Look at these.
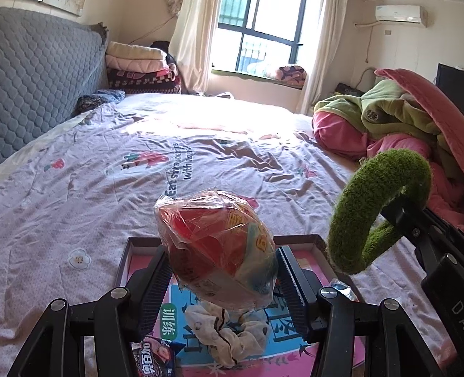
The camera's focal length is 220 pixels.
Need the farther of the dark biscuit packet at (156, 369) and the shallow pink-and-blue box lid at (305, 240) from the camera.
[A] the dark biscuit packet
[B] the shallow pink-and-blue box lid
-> B
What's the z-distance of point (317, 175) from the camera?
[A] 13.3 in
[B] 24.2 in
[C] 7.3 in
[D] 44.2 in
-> B
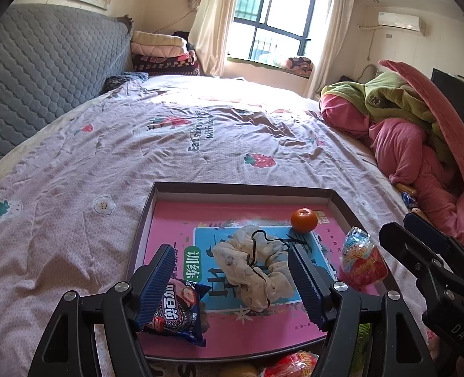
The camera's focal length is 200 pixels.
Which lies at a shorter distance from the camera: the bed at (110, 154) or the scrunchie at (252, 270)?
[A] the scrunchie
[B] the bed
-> A
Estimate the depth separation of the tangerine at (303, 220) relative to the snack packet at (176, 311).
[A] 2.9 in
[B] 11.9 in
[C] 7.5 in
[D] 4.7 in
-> D
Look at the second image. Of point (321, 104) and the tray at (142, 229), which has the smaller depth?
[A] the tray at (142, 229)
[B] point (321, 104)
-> A
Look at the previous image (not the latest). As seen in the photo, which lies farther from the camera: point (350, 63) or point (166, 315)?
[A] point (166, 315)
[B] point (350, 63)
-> B
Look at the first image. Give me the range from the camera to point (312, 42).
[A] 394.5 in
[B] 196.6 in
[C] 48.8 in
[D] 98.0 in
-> D
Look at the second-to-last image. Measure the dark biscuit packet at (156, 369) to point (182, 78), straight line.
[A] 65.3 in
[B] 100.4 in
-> B
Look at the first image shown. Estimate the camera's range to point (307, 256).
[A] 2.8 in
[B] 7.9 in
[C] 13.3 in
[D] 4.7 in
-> C
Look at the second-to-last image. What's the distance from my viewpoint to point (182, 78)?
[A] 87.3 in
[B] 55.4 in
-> A
